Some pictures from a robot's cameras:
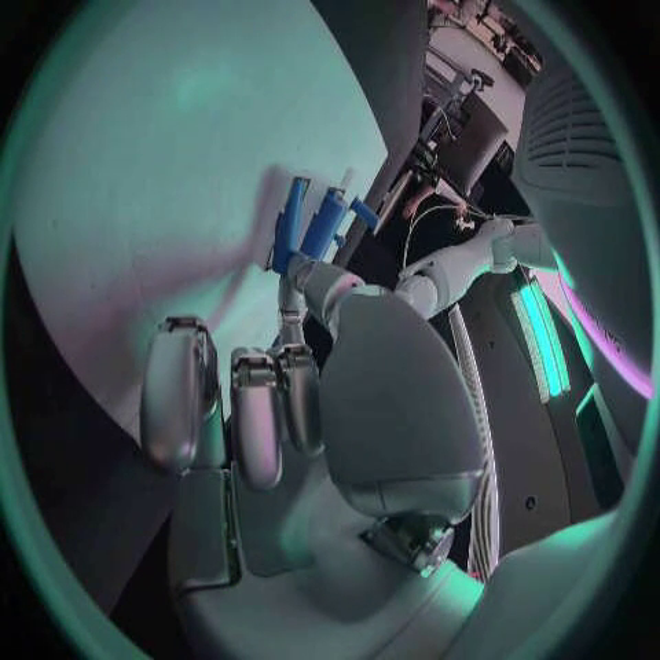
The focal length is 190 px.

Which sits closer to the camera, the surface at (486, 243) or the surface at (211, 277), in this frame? the surface at (211, 277)
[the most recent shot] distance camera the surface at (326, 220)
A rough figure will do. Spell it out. five inches
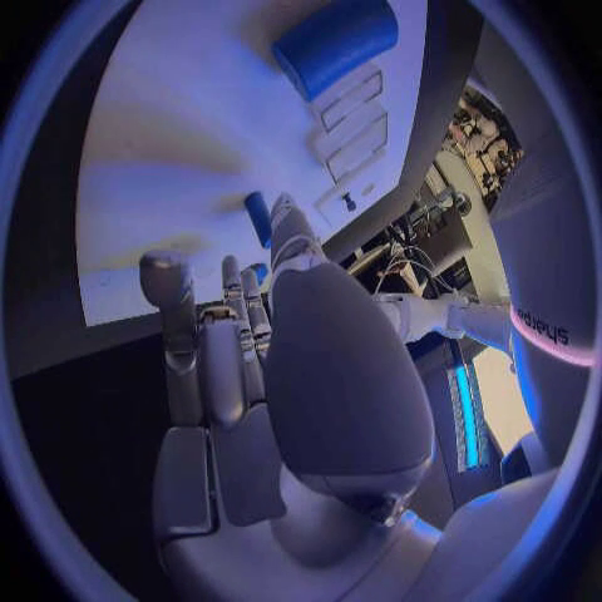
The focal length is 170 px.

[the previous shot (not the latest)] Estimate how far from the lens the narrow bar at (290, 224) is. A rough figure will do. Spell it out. four inches
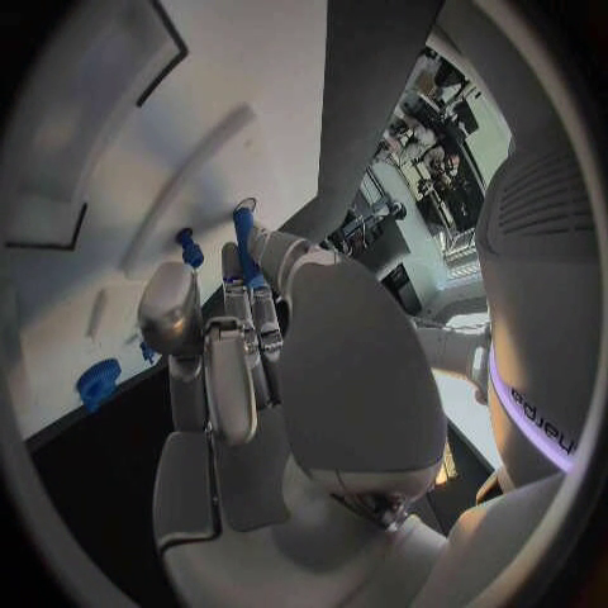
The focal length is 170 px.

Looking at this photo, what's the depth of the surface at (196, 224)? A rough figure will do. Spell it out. four inches
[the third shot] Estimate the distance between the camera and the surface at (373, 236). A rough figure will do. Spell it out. fifty-six inches
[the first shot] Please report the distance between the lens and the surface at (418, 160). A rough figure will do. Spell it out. twenty-two inches
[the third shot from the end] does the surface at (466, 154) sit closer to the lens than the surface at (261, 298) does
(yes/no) no
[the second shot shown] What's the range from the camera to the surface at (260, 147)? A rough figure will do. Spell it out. four inches
